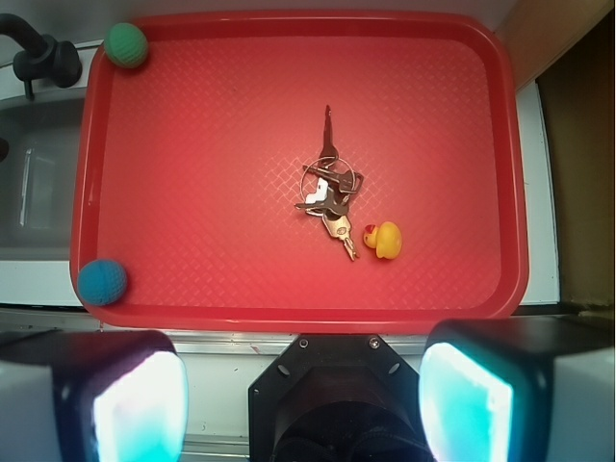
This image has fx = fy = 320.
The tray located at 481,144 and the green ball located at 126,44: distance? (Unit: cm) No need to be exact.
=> 39
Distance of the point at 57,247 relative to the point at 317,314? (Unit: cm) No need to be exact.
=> 29
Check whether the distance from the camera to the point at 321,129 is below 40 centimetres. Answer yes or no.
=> Yes
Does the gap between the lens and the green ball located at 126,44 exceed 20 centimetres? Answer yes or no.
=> Yes
